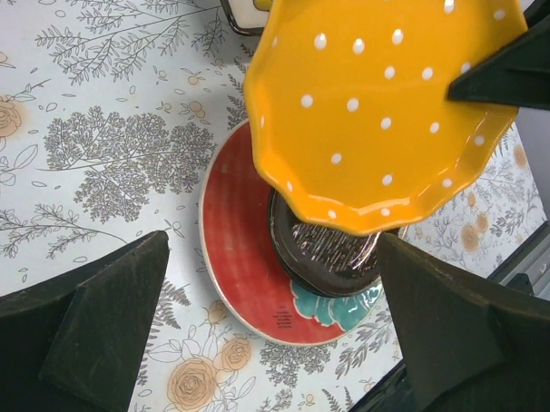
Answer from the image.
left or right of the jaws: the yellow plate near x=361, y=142 right
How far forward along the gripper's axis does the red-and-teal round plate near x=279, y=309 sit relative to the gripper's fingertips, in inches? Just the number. 1.5
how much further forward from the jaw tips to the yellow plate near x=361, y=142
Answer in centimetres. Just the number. 10.6
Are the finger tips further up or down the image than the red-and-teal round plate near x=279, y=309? up
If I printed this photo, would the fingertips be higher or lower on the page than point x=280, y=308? higher
